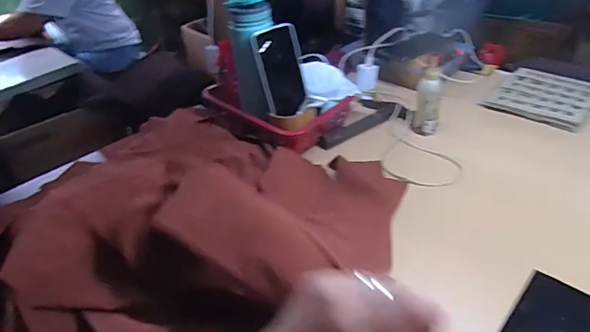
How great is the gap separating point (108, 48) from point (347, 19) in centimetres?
115.4

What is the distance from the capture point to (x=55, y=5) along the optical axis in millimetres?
1550

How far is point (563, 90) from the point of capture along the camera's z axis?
82.8cm

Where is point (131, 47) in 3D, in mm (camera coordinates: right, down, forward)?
(-701, -506, 1833)

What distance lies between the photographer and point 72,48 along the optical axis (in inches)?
67.48

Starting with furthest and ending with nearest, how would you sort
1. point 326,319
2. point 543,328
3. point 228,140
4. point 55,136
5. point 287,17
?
point 287,17
point 55,136
point 228,140
point 543,328
point 326,319

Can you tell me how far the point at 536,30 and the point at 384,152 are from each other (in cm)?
184.5

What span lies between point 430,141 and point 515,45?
178.8cm

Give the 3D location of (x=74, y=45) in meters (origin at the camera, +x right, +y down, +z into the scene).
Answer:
(-0.855, -0.466, 1.661)

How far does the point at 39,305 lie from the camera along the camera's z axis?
1.502ft

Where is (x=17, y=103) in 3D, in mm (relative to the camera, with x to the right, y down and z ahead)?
(-834, -187, 1288)

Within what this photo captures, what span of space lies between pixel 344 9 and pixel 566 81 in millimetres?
1479

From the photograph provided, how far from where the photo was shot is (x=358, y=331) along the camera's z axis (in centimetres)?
27.5

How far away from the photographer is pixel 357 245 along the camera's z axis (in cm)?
58.1

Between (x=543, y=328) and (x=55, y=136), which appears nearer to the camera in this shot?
(x=543, y=328)

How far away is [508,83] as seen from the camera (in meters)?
0.866

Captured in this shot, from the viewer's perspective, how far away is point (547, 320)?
1.578 ft

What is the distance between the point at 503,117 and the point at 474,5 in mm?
575

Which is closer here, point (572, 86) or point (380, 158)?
point (380, 158)

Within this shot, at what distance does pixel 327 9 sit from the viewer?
2.188 meters

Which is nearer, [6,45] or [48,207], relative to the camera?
[48,207]

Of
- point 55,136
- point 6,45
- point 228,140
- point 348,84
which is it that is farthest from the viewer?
point 6,45

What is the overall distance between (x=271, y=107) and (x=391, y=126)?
0.229 meters
